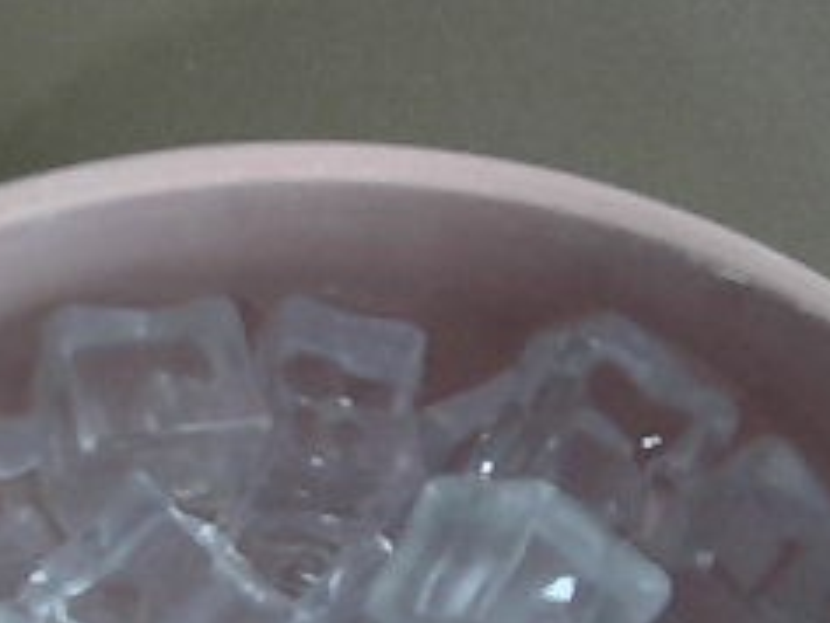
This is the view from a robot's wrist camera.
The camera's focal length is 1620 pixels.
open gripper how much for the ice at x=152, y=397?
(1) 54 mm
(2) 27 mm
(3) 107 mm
(2) 27 mm
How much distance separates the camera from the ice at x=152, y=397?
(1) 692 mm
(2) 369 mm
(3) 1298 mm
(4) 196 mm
(4) 196 mm
